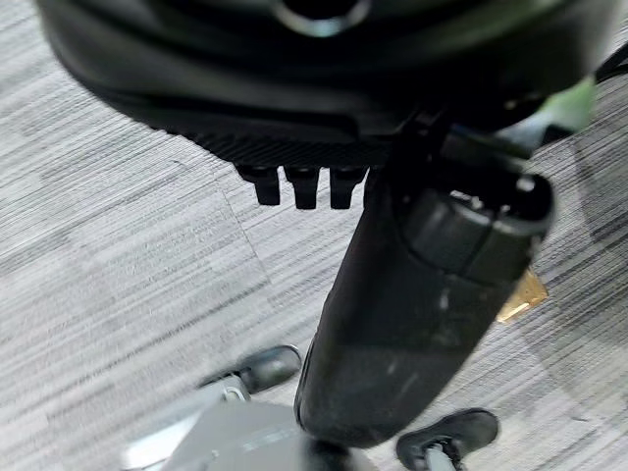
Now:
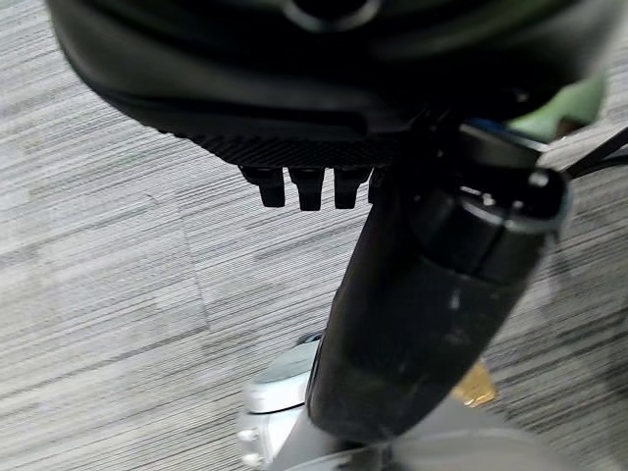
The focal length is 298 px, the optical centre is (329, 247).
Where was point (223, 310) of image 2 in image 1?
[280, 263]
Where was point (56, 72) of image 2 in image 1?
[33, 43]
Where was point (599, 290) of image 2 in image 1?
[620, 190]
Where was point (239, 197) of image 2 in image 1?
hidden
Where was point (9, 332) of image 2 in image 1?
[59, 322]
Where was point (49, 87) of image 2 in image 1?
[31, 61]
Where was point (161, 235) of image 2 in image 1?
[199, 200]
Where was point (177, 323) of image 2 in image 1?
[237, 282]
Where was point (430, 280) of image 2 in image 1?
on the gripper
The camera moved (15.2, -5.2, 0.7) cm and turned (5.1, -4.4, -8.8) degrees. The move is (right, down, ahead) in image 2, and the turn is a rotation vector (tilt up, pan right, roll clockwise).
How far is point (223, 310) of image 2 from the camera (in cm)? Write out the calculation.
Same point in image 1: (280, 263)
Lens distortion: small
Corrected for the turn = (280, 263) rotated by (-5.1, 4.4, 8.8) degrees = (299, 283)
Disparity in x = 299 - 223 = 76 px
Pixels from centre = 299 - 329 = -30 px
Depth = (focal length * move right - pixels from centre * move ahead) / disparity = (298 * 15.2 - (-30) * 0.7) / 76 = (4529.6 - (-21)) / 76 = 4550.6 / 76 = 59.9 cm
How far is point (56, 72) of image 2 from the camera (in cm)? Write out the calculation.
Same point in image 1: (33, 43)
Lens distortion: too large to triangulate
Estimated depth: about 76.0 cm
